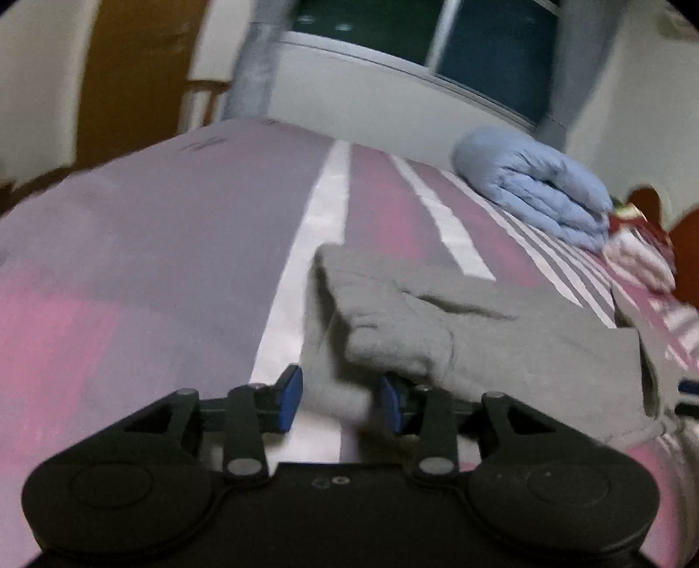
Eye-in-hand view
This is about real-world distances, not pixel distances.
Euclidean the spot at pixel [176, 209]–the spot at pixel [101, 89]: 73.5 inches
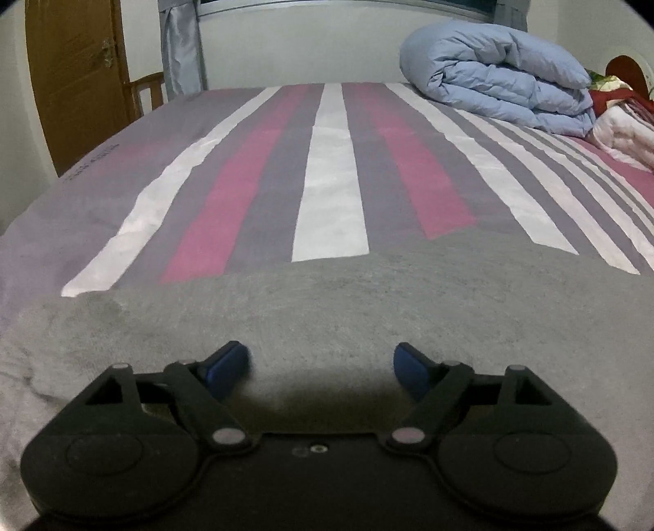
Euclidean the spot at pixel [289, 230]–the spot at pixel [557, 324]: 8.1 inches
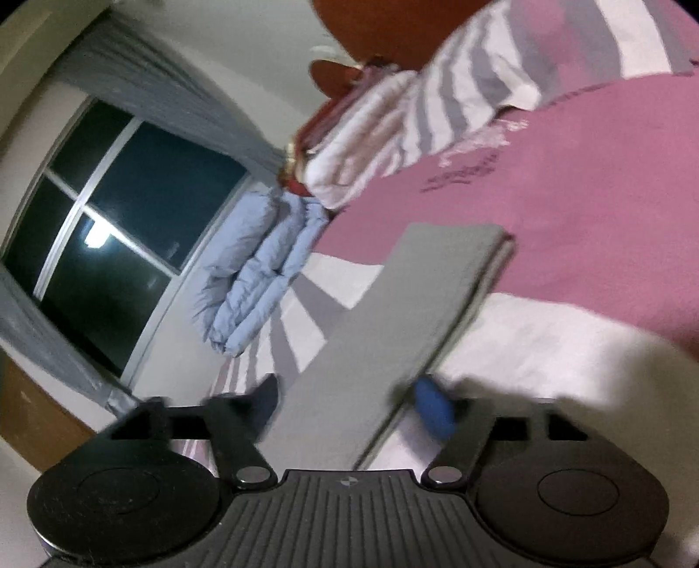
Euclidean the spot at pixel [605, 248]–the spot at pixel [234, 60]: 81.6 inches
